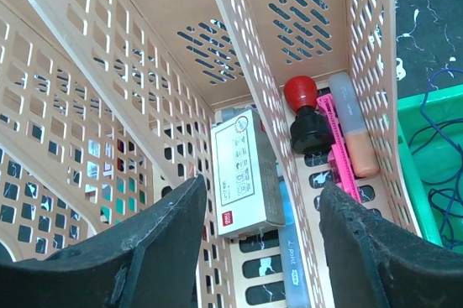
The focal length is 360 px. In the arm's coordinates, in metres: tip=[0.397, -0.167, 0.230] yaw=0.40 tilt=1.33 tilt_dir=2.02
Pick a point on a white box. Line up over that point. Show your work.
White box: at (249, 200)
Where the gripper would land: (299, 244)
Offset right in the image ≈ -0.047 m
Offset up in the image ≈ 0.047 m
Image right, in the arm's axes = (cos(yaw), sin(yaw)) = (cos(0.40), sin(0.40)) = (0.921, 0.389)
Image up, in the arm's axes = (-sin(yaw), cos(yaw)) = (-0.389, 0.921)
Move = offset right × image right + offset up × image up = -0.047 × (0.921, 0.389) + 0.047 × (-0.389, 0.921) = (-0.062, 0.025) m
Target = tip + move = (0.397, -0.167) + (-0.062, 0.025) = (0.335, -0.142) m
Distance to move = √((-0.062)² + 0.025²) = 0.067 m
Lined up before the move (within 0.02 m)? 0.067 ≥ 0.02, so no
